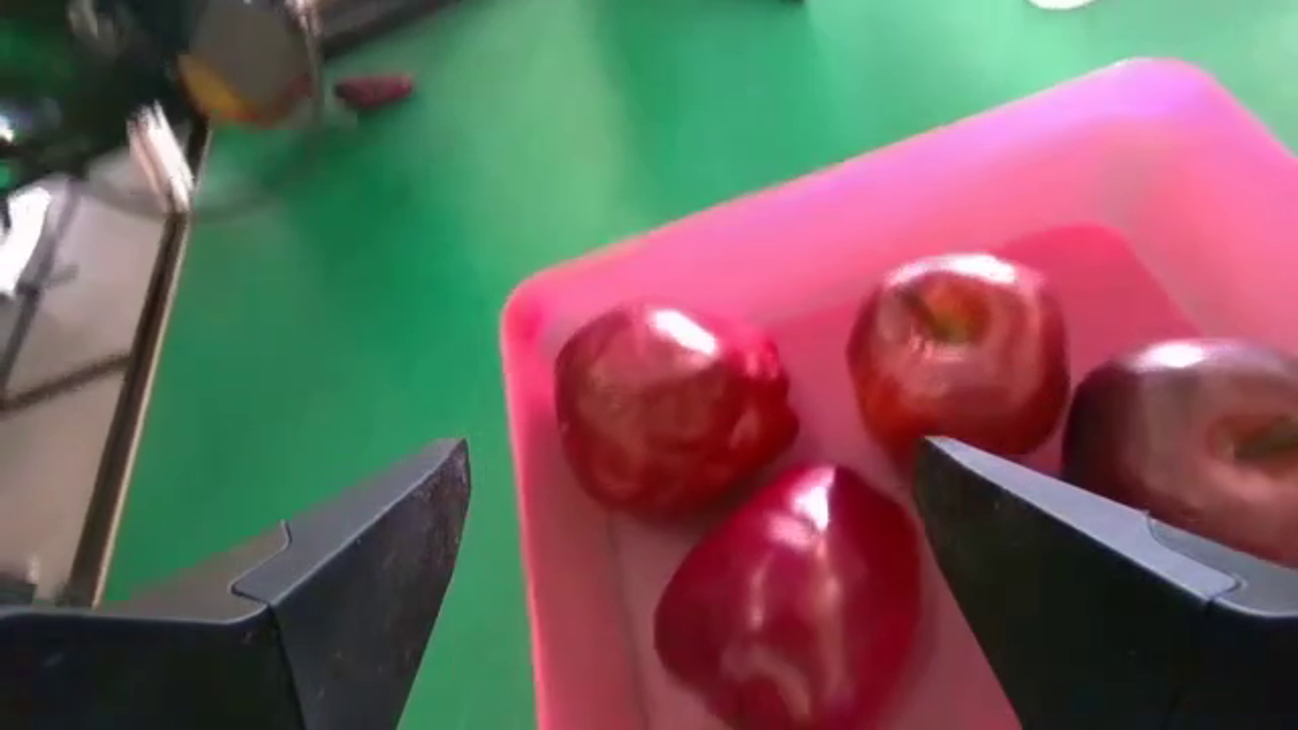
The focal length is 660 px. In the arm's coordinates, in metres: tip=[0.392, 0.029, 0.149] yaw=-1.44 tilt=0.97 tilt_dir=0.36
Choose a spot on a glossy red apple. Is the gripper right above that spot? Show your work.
Glossy red apple: pixel (785, 619)
Where the gripper would land: (791, 604)
Offset right in the picture: about -0.002 m
Offset up in the picture: about -0.004 m
Picture right, in the arm's axes = (cos(yaw), sin(yaw)) = (cos(-1.44), sin(-1.44)) = (0.130, -0.991)
Picture up, in the arm's axes = (-sin(yaw), cos(yaw)) = (0.991, 0.130)
Move = offset right * picture right + offset up * picture up = -0.002 * (0.130, -0.991) + (-0.004) * (0.991, 0.130) = (-0.004, 0.001) m
Goal = tip + move = (0.392, 0.029) + (-0.004, 0.001) = (0.388, 0.030) m
Length of the move = sqrt((-0.004)^2 + 0.001^2) = 0.004 m
Lined up (within 0.02 m)? 0.004 < 0.02, so yes
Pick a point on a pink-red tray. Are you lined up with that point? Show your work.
Pink-red tray: pixel (1120, 179)
Where the gripper would land: (791, 604)
Offset right in the picture: about 0.134 m
Offset up in the picture: about 0.147 m
Picture right, in the arm's axes = (cos(yaw), sin(yaw)) = (cos(-1.44), sin(-1.44)) = (0.130, -0.991)
Picture up, in the arm's axes = (-sin(yaw), cos(yaw)) = (0.991, 0.130)
Move = offset right * picture right + offset up * picture up = 0.134 * (0.130, -0.991) + 0.147 * (0.991, 0.130) = (0.163, -0.114) m
Goal = tip + move = (0.392, 0.029) + (0.163, -0.114) = (0.555, -0.085) m
Length of the move = sqrt(0.163^2 + (-0.114)^2) = 0.199 m
Lined up (within 0.02 m)? 0.199 >= 0.02, so no
